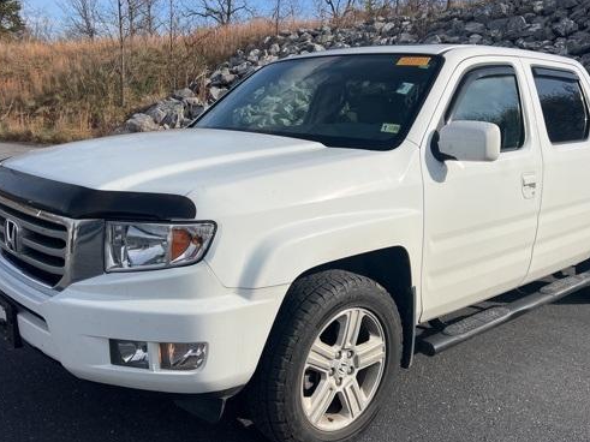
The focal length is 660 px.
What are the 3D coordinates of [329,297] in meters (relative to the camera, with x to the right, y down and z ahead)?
(0.15, 0.32, 2.77)

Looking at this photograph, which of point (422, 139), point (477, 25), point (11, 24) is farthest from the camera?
point (11, 24)

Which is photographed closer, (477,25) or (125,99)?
(477,25)

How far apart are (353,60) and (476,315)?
67.2 inches

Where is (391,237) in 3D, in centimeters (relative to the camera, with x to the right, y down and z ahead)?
(45, 8, 305)

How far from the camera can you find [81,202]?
258 centimetres

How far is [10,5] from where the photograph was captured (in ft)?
147

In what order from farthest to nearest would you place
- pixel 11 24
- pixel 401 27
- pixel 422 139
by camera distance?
1. pixel 11 24
2. pixel 401 27
3. pixel 422 139

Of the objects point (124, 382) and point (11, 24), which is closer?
point (124, 382)

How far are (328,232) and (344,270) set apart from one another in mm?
309

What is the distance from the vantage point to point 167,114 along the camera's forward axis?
17.8m

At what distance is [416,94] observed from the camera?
353cm

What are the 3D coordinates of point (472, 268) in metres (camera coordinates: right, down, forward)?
(0.99, 0.27, 3.63)

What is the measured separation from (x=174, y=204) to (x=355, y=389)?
128 cm

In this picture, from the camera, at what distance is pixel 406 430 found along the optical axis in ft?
10.7

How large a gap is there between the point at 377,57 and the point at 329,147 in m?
0.93

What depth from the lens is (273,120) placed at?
394cm

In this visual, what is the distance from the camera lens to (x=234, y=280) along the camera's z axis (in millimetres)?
2521

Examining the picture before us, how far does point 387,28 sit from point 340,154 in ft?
57.7

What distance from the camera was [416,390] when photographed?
12.1 ft

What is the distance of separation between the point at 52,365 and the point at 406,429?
2.07 metres

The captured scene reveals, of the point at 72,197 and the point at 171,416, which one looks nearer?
the point at 72,197

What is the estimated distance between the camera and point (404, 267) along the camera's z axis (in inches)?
126
